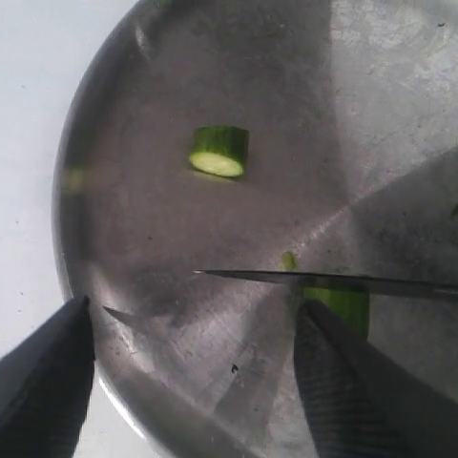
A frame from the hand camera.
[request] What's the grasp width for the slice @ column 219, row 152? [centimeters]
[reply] I'd estimate 2.1 centimeters.
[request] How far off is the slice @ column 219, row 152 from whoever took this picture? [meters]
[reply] The camera is 0.170 meters from the slice @ column 219, row 152.
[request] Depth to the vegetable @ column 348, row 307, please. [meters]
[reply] Roughly 0.170 meters from the viewpoint.
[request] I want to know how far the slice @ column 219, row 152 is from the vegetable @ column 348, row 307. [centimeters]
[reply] About 7.3 centimeters apart.
